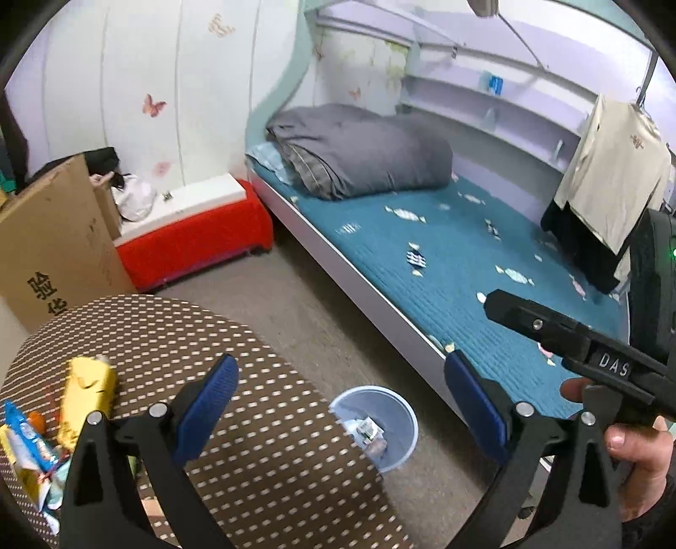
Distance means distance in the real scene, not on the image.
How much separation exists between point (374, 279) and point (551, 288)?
750 mm

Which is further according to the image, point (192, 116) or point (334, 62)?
point (334, 62)

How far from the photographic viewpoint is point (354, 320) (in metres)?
1.149

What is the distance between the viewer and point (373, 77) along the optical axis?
133.6 cm

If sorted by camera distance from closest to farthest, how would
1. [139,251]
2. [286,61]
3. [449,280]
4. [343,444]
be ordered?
[343,444], [449,280], [139,251], [286,61]

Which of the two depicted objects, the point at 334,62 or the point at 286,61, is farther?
the point at 334,62

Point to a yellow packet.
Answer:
[85,398]

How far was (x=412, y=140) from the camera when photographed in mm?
1069

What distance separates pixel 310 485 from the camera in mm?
151

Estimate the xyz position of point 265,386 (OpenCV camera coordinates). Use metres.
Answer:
(-0.065, 0.091, 0.208)

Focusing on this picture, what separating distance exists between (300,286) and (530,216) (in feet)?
4.574

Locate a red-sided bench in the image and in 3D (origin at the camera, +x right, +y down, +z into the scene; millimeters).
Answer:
(198, 237), at (-661, -212, 1075)

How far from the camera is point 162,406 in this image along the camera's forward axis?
6.4cm

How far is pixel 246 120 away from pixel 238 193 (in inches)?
18.26

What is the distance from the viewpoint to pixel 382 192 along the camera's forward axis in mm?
1144

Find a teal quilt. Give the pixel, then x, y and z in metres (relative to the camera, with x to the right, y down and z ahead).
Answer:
(464,261), at (0.436, -0.073, 0.835)

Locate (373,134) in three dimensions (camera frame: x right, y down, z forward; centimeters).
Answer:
(15.1, -65.9, 101.5)

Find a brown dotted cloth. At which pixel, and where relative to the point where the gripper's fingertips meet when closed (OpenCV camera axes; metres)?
(253,422), offset (-0.071, 0.080, 0.052)

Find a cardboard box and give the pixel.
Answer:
(50, 245)

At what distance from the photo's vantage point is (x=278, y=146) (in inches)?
46.41

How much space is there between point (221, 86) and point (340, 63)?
73.0 cm

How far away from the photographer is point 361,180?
0.999 metres

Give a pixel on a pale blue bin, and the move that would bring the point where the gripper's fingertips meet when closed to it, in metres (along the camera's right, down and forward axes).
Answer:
(380,422), offset (0.135, 0.425, 0.628)
